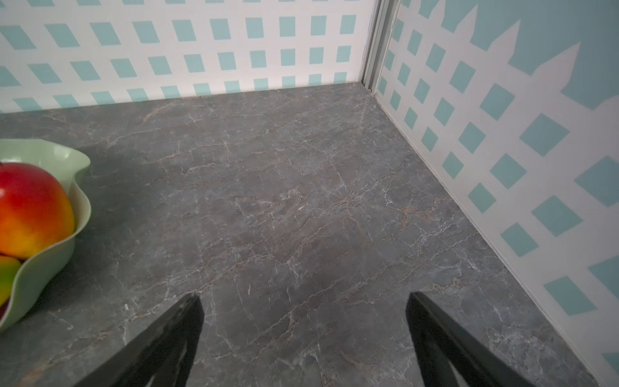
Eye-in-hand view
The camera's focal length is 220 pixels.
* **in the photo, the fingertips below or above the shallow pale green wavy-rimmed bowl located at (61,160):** below
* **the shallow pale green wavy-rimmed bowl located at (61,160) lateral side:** left
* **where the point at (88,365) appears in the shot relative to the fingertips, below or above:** below
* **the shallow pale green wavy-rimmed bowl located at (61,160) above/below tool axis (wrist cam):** 0.011 m up
